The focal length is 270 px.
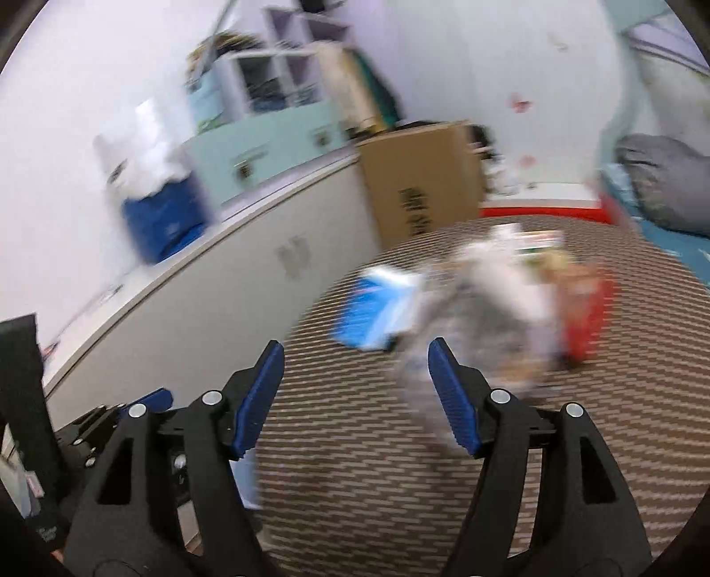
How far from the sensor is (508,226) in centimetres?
30.0

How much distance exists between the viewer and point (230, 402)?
7.1 cm

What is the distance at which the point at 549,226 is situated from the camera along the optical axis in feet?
1.136

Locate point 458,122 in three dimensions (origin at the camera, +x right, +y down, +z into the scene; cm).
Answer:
(42.5, -63.3, 96.1)

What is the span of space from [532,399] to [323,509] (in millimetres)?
173

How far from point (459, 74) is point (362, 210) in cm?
104.1

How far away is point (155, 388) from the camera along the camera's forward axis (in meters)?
0.500

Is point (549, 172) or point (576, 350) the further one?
point (549, 172)

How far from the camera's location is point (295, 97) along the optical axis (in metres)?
0.962

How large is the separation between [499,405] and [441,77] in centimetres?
174.9

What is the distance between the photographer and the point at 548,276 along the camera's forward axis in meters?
0.194

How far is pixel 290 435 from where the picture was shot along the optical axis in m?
0.200

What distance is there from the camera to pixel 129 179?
1.803 ft

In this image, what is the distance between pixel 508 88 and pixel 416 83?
0.560m

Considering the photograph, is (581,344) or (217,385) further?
(217,385)

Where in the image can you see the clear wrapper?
[479, 328]

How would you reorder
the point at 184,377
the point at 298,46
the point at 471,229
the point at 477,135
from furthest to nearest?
the point at 477,135
the point at 298,46
the point at 184,377
the point at 471,229

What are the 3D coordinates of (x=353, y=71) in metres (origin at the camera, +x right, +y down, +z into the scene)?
(-0.017, -0.993, 1.070)
